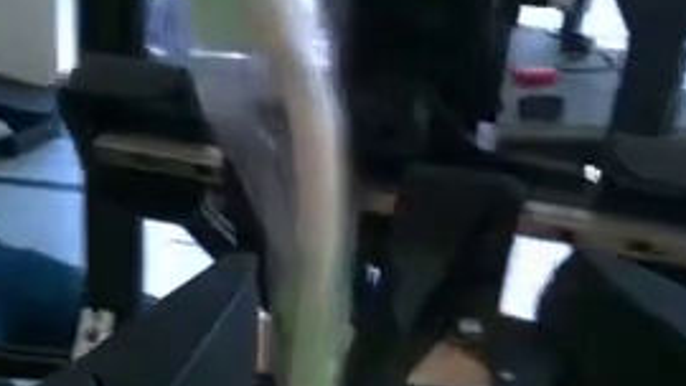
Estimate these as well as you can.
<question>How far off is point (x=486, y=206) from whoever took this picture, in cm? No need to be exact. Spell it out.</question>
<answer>Twenty centimetres</answer>
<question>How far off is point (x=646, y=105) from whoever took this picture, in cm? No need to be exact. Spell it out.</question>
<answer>Fifty-four centimetres</answer>
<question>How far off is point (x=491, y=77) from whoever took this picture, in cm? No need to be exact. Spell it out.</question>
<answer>Twenty-one centimetres</answer>
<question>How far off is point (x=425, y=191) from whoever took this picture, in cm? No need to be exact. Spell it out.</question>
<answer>Twenty centimetres</answer>
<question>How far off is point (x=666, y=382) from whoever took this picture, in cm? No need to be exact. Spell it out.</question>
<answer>Eight centimetres</answer>
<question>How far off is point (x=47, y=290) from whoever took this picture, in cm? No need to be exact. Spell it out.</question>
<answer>One hundred twenty-three centimetres</answer>
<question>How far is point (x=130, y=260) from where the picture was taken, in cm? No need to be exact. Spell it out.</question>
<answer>Fifty-eight centimetres</answer>
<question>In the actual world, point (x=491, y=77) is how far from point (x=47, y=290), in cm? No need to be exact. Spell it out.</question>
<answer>One hundred thirteen centimetres</answer>
